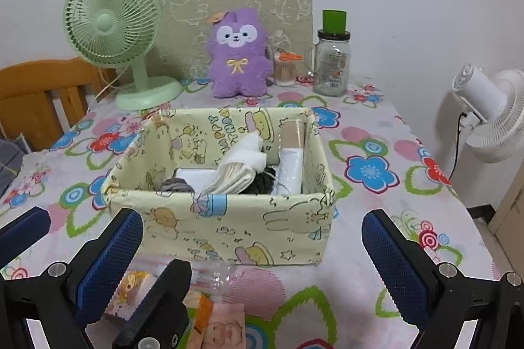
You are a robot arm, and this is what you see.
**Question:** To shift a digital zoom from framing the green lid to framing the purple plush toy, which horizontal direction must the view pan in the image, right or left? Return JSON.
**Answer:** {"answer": "left"}

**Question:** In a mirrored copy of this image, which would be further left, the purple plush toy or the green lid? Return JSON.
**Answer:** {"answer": "the green lid"}

